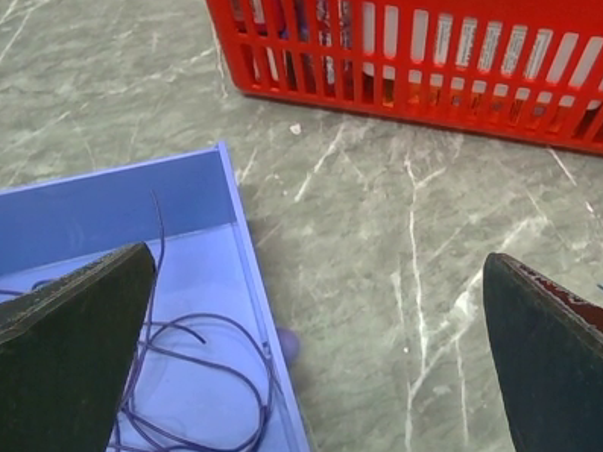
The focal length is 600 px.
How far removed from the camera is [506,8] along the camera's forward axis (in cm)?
33.0

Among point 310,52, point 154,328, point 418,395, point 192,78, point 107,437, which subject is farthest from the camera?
point 192,78

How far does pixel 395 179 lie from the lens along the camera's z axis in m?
0.414

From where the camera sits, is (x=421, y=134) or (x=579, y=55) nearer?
(x=579, y=55)

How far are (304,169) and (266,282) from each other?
95 millimetres

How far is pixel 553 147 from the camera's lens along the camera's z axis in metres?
0.426

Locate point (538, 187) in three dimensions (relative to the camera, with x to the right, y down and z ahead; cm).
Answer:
(16.6, -2.7, 40.6)

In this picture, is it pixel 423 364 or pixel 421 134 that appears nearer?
pixel 423 364

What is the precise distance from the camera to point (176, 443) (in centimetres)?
31.1

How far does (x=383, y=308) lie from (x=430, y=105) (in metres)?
0.157

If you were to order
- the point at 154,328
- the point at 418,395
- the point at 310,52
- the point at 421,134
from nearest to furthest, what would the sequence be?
1. the point at 418,395
2. the point at 154,328
3. the point at 310,52
4. the point at 421,134

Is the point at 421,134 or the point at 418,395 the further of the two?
the point at 421,134

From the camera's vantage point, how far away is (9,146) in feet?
1.458

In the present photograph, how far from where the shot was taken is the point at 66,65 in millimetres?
497

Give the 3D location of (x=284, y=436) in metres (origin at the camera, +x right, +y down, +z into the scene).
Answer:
(-0.008, 0.107, 0.311)

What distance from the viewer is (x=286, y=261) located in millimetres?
378

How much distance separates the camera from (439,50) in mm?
373

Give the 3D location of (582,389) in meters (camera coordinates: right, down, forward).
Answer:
(0.042, 0.025, 0.088)

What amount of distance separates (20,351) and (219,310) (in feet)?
0.858

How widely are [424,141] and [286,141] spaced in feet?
0.336

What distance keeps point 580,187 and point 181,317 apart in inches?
11.11

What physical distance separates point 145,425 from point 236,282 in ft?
0.305

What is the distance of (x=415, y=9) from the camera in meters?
0.348
